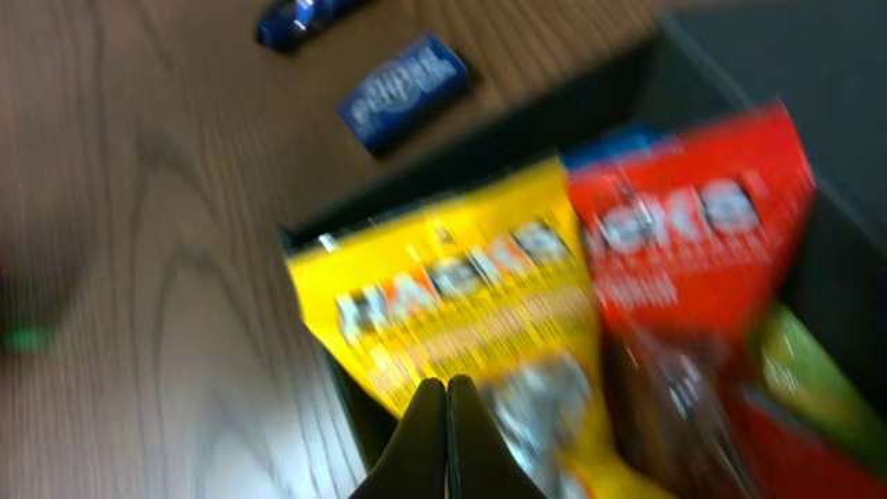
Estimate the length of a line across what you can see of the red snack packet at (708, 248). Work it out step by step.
Physical span ≈ 7.4 cm
Edges: (673, 143), (739, 342)
Span in pixels = √((739 - 673)² + (342 - 143)²) = 210 px
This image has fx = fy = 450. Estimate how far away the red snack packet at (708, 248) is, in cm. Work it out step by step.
Depth = focal length × physical span / span in pixels = 450 × 7.4 / 210 = 15.9 cm
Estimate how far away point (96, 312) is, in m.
0.301
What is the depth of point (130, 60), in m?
0.372
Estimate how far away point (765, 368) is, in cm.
18.2
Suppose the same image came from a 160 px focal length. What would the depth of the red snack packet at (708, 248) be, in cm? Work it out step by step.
Depth = focal length × physical span / span in pixels = 160 × 7.4 / 210 = 5.6 cm
